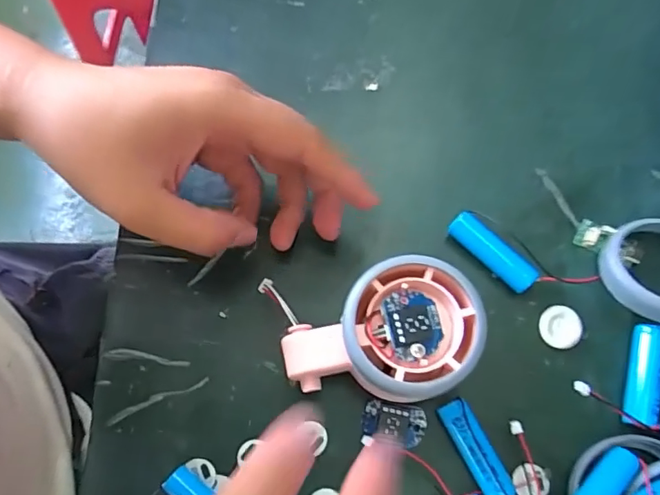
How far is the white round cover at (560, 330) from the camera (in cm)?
25.7
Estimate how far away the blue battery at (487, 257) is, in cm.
26.1
